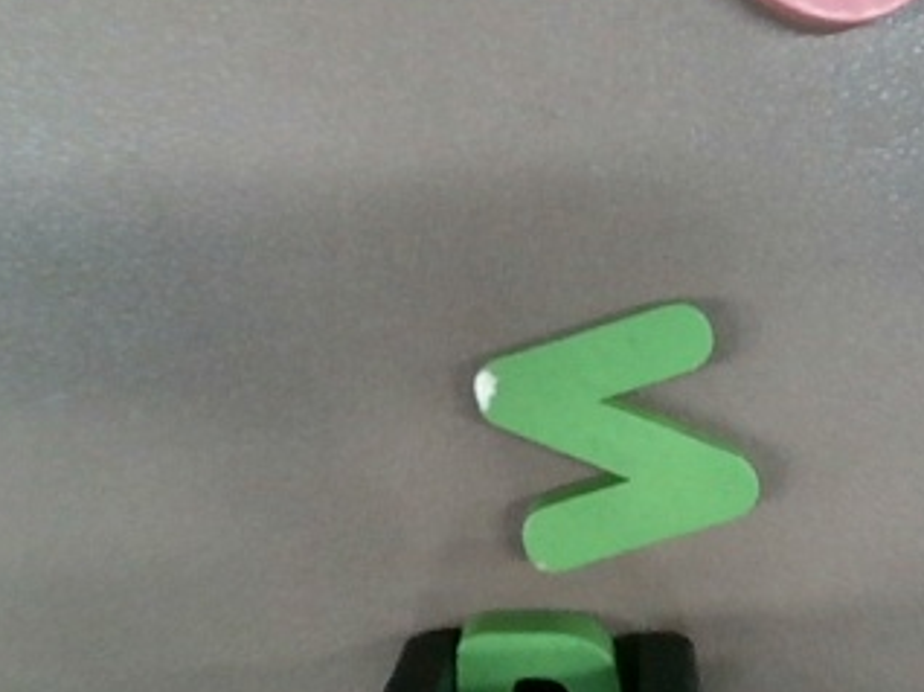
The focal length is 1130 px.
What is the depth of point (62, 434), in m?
0.15
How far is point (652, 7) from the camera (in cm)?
14.6
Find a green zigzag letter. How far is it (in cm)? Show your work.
Pixel: (678, 484)
Edges: (584, 332), (652, 543)
Apparent span = √((652 - 584)² + (543 - 332)²) = 222 px
Real span ≈ 2.9 cm
Depth = focal length × real span / apparent span = 1130 × 2.9 / 222 = 14.8 cm
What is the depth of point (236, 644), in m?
0.15
